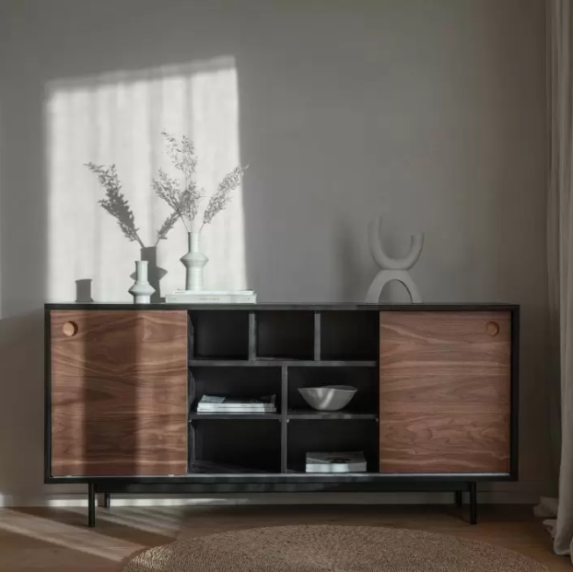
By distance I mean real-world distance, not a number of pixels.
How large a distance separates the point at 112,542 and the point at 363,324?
4.10 feet

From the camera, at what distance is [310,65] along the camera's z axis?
304 centimetres

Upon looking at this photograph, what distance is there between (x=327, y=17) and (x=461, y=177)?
86 centimetres

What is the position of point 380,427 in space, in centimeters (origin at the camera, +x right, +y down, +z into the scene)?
(34, 51, 266)

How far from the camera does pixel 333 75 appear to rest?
3.04 meters

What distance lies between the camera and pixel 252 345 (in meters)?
2.68

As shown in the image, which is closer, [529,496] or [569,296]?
[569,296]

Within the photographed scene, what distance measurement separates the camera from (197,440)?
2.93 meters

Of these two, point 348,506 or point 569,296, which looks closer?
point 569,296

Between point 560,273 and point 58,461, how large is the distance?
194 centimetres

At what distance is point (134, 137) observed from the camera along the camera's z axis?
303cm

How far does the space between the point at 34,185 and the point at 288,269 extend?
109cm

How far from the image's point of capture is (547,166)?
301 cm

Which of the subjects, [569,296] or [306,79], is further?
[306,79]

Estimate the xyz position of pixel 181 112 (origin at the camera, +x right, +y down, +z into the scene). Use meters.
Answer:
(-0.43, -0.71, 3.04)

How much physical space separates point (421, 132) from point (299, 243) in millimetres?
681

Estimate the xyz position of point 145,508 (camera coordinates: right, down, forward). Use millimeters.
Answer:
(-565, 890, 2943)

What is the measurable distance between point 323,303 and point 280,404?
0.41m

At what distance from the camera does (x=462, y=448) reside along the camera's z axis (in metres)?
2.66

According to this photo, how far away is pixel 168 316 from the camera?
2.65 m

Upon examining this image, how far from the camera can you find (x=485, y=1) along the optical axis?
3.05m
